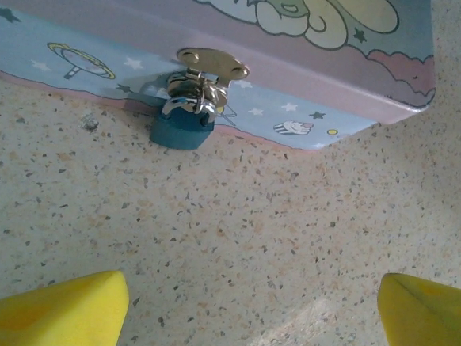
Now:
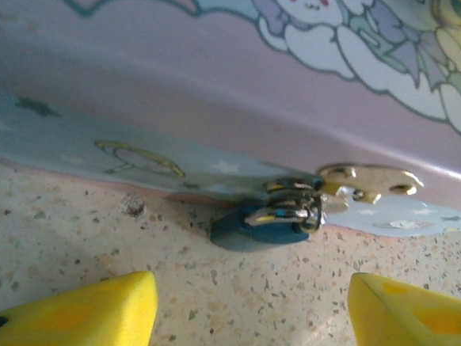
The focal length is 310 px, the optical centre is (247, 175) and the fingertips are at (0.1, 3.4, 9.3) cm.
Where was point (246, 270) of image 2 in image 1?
[172, 183]
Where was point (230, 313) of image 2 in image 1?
[154, 210]
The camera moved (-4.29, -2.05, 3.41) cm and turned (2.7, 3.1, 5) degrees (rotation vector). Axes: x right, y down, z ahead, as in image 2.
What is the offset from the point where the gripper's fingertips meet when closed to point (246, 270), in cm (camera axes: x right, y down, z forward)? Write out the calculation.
In image 1: (172, 183)
Lens distortion: small
With the camera's turn undone = (172, 183) rotated by (-2.7, -3.1, -5) degrees = (155, 205)
Disparity in x = 155 - 246 = -91 px
Pixels from centre = 155 - 247 = -92 px
Depth = (focal length * move right - pixels from centre * move ahead) / disparity = (310 * (-4.29) - (-92) * 3.41) / (-91) = (-1329.9 - (-313.72)) / (-91) = -1016.18 / (-91) = 11.2 cm
Right of the camera = (x - centre x) * depth / focal length = (246 - 247) * 11.2 / 310 = 0.0 cm
Down from the camera = (y - centre y) * depth / focal length = (270 - 175) * 11.2 / 310 = 3.4 cm
Offset = (right, down, depth) - fingertips = (0.0, 3.4, 11.2) - (0.1, 3.4, 9.3) = (-0.1, 0.0, 1.9) cm
Is that point where the fingertips would close? no
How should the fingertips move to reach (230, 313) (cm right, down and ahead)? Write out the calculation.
In image 1: (154, 210)
Lens distortion: small
With the camera's turn undone = (154, 210) rotated by (-2.7, -3.1, -5) degrees = (139, 235)
Disparity in x = 139 - 230 = -91 px
Pixels from centre = 139 - 247 = -108 px
Depth = (focal length * move right - pixels from centre * move ahead) / disparity = (310 * (-4.29) - (-108) * 3.41) / (-91) = (-1329.9 - (-368.28)) / (-91) = -961.62 / (-91) = 10.6 cm
Right of the camera = (x - centre x) * depth / focal length = (230 - 247) * 10.6 / 310 = -0.6 cm
Down from the camera = (y - centre y) * depth / focal length = (313 - 175) * 10.6 / 310 = 4.7 cm
Offset = (right, down, depth) - fingertips = (-0.6, 4.7, 10.6) - (0.1, 3.4, 9.3) = (-0.7, 1.3, 1.3) cm
Is that point where the fingertips would close? maybe
